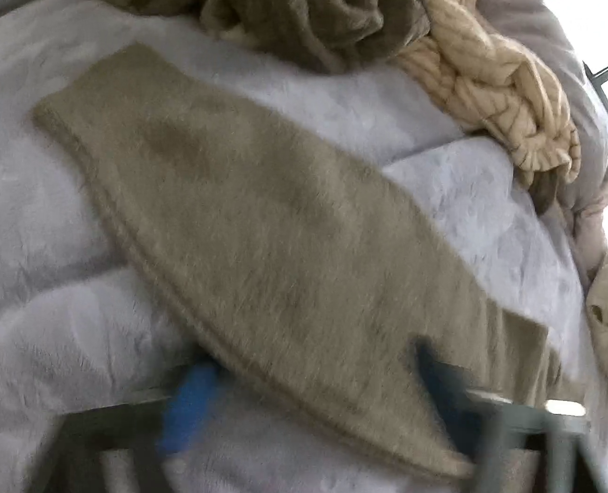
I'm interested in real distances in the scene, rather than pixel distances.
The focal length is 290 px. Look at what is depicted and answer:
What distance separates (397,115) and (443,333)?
17.2cm

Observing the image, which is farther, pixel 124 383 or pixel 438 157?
pixel 438 157

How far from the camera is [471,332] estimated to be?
6.27 inches

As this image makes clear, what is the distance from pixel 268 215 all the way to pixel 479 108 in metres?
0.280

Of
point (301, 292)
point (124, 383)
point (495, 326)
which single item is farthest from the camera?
point (495, 326)

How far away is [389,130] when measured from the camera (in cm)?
19.7

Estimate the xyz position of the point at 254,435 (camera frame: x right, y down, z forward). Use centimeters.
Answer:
(-2.1, 7.4, 9.5)

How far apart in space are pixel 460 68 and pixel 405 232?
0.817 feet

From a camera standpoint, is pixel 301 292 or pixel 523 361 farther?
pixel 523 361

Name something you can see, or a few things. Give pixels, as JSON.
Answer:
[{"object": "pale bed cover", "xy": [26, 269]}]

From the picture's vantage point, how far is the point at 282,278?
111 millimetres

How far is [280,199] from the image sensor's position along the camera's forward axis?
0.397 ft

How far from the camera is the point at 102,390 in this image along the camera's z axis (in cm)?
7.6

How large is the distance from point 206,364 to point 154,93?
136mm

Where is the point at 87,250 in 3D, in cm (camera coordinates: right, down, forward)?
(-8.3, 0.0, 8.8)

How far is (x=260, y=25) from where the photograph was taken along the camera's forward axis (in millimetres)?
161

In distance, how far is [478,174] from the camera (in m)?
0.208

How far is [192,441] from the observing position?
0.280 feet
